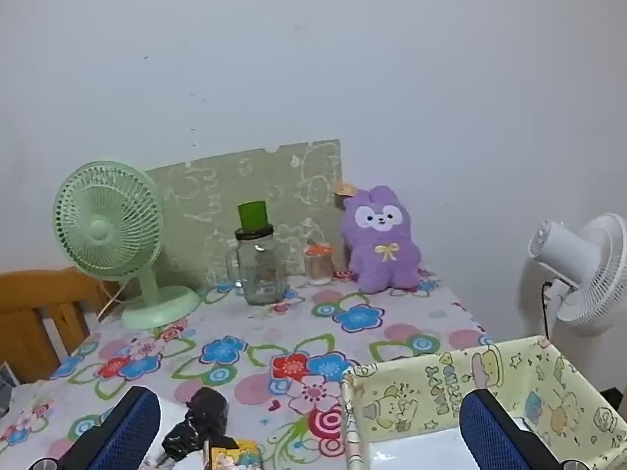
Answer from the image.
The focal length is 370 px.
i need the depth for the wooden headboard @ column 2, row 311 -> Its depth is about 0.780 meters.
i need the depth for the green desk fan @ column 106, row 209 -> Its depth is about 0.513 meters.
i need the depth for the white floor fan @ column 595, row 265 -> Its depth is about 0.593 meters.
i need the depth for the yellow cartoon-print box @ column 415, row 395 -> Its depth is about 0.300 meters.
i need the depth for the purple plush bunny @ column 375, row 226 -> Its depth is about 0.661 meters.
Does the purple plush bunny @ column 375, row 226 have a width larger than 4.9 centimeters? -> Yes.
